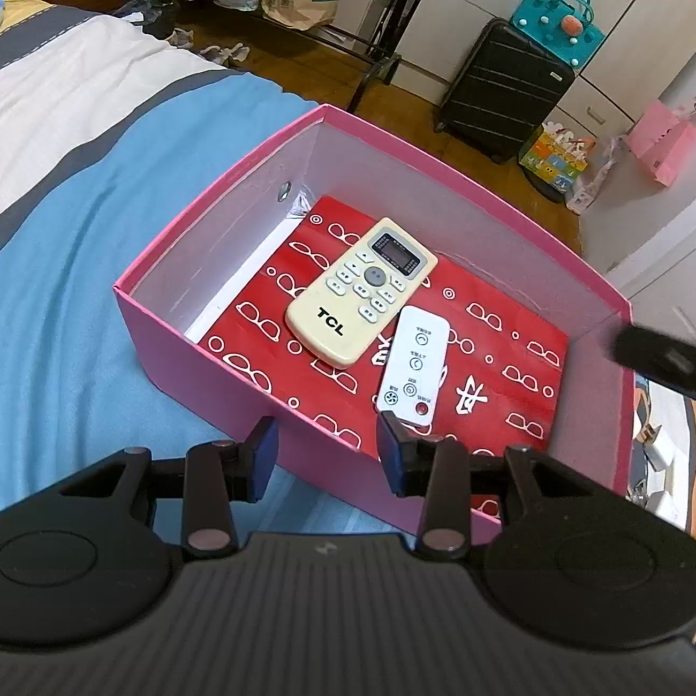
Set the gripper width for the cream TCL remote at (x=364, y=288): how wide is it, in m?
0.055 m

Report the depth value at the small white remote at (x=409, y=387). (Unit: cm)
25.1 cm

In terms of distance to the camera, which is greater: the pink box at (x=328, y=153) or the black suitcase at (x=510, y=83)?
the black suitcase

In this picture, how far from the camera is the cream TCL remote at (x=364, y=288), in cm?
26.9 cm

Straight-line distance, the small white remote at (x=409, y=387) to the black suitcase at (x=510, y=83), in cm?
137.6 cm

